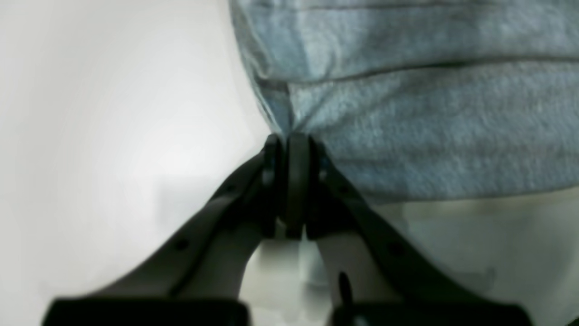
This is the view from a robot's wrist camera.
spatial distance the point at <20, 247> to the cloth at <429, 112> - 0.239 m.
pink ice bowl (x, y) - Not visible.
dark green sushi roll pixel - Not in view.
